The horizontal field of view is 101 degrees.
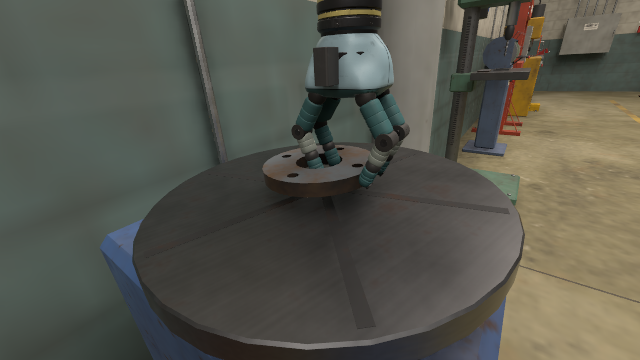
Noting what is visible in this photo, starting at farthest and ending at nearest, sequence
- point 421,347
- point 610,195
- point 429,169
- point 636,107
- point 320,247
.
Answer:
point 636,107 > point 610,195 > point 429,169 > point 320,247 > point 421,347

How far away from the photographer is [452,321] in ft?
0.565

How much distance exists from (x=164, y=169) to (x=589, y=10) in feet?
30.107

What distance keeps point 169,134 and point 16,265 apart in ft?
1.041

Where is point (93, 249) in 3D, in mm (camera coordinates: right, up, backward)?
(-424, -130, -500)

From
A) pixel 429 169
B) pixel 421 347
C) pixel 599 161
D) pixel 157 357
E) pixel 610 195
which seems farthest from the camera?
pixel 599 161

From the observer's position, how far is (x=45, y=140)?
42.1cm

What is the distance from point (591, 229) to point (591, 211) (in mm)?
265

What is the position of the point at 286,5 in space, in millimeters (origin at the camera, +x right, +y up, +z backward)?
(-95, 493, -754)

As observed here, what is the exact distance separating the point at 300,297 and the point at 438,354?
5.03 inches

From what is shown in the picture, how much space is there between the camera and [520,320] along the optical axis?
110.4cm

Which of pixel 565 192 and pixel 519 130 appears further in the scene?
pixel 519 130

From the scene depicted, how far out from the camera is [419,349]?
0.561ft

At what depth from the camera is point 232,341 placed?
0.169 meters

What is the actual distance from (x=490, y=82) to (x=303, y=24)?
2.658 m

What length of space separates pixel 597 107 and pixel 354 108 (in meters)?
6.040

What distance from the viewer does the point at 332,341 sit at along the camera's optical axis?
161mm

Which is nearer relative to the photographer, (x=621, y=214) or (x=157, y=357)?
(x=157, y=357)

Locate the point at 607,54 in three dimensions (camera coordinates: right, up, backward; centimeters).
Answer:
(652.5, 284.8, -606.0)

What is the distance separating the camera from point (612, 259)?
1.384m

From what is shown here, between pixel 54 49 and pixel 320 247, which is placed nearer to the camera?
pixel 320 247

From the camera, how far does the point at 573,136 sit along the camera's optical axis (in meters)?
3.303

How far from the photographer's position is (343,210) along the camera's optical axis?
0.301m
